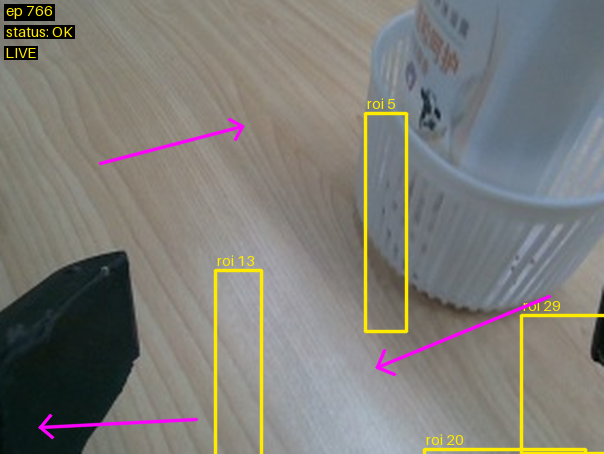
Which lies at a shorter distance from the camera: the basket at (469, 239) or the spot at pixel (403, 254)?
the basket at (469, 239)
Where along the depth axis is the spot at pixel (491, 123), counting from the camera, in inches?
About 6.1 inches.
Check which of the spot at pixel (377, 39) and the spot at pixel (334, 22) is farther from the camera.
The spot at pixel (334, 22) is further.
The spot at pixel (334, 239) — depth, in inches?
Estimated at 10.2 inches.
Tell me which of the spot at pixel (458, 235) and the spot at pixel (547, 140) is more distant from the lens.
It would be the spot at pixel (458, 235).
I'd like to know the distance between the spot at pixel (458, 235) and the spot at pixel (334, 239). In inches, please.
Approximately 3.5 inches.
